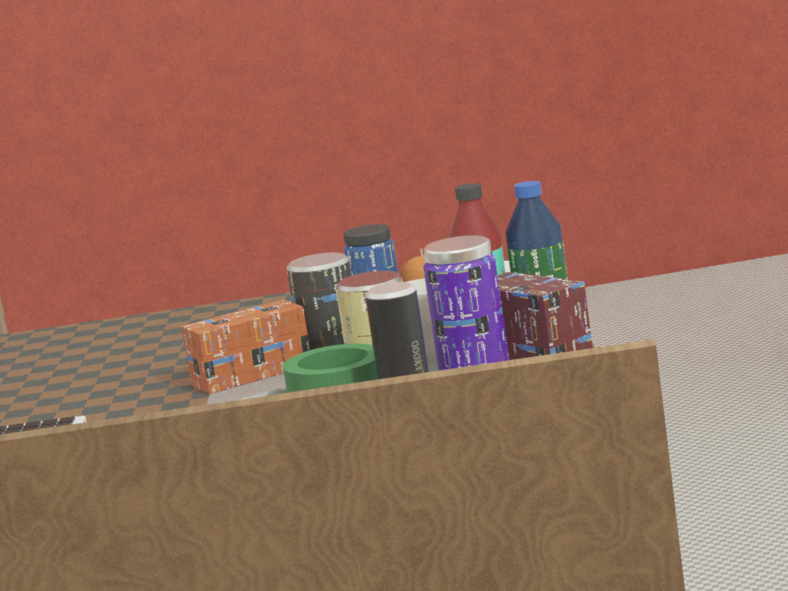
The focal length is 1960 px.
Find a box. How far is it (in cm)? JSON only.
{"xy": [244, 345], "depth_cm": 221.3}
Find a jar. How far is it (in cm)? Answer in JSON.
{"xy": [464, 302], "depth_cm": 205.4}
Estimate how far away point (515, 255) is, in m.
2.221
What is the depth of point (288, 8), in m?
5.537
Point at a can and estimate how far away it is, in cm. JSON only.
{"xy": [396, 330], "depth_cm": 197.9}
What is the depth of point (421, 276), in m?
2.430
